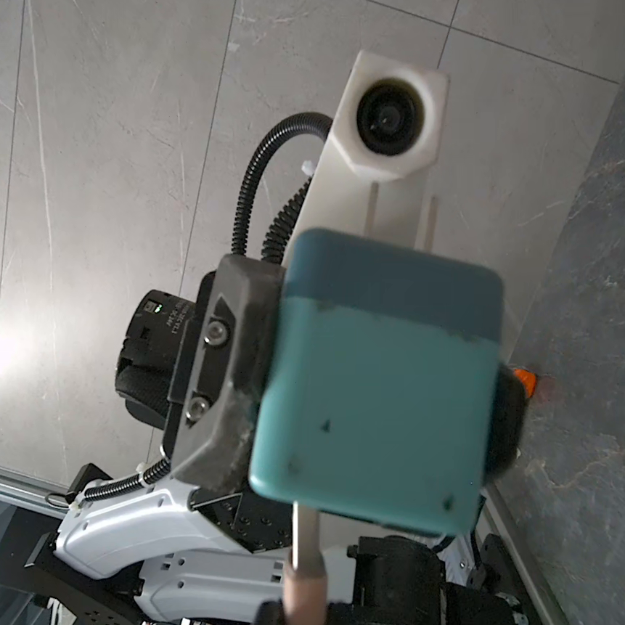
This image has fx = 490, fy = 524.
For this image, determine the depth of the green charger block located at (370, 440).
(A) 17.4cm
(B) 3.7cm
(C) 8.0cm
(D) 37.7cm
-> C
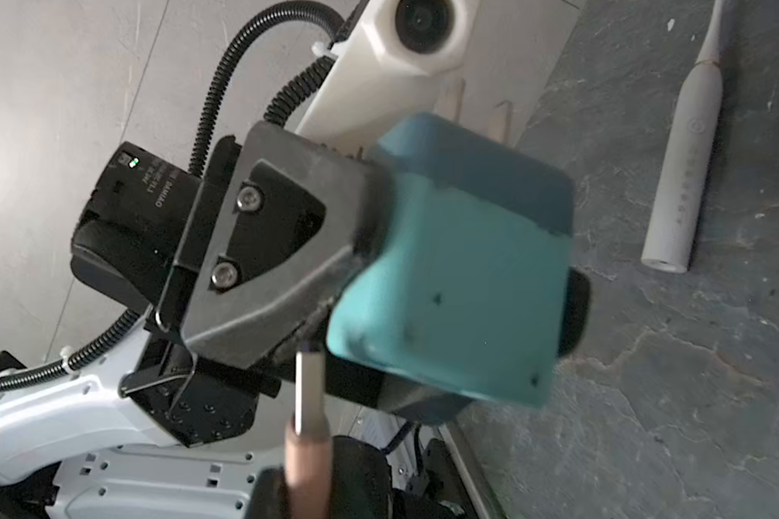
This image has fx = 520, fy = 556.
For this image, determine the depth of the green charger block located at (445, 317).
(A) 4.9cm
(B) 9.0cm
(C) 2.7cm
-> B
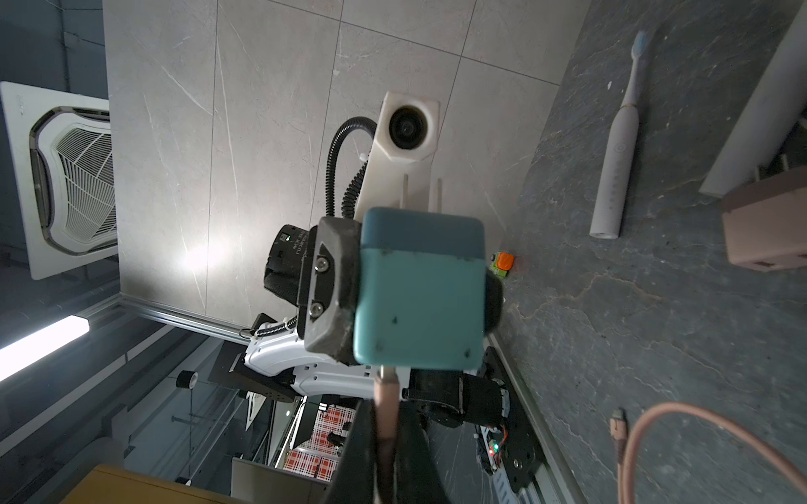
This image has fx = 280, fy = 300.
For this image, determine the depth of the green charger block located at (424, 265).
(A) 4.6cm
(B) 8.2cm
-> B
